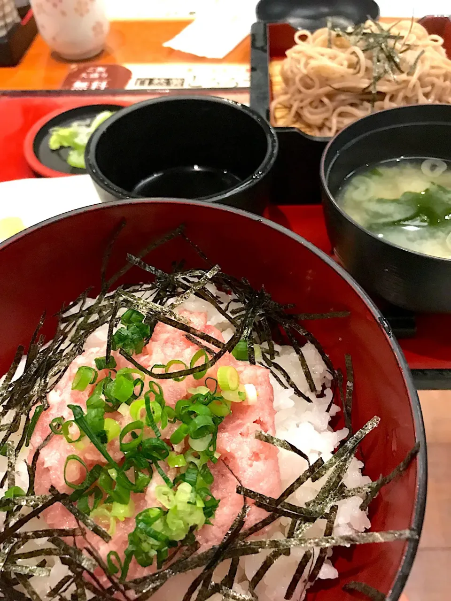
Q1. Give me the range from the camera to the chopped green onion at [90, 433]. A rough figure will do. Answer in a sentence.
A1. Relative to the camera, the chopped green onion at [90, 433] sits at a depth of 0.19 meters.

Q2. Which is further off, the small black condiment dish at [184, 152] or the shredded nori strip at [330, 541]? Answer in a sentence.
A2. Measured from the camera, the farther of the small black condiment dish at [184, 152] and the shredded nori strip at [330, 541] is the small black condiment dish.

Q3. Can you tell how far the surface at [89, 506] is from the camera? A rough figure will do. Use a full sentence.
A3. The distance between the camera and the surface at [89, 506] comes out to 0.19 meters.

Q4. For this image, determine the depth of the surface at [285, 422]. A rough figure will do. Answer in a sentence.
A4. Relative to the camera, the surface at [285, 422] sits at a depth of 0.22 meters.

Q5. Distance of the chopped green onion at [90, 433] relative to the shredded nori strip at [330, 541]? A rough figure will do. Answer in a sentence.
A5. The straight-line distance between the shredded nori strip at [330, 541] and the chopped green onion at [90, 433] is 0.07 meters.

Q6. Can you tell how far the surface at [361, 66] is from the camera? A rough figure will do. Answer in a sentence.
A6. The surface at [361, 66] lies at roughly 0.38 meters from the camera.

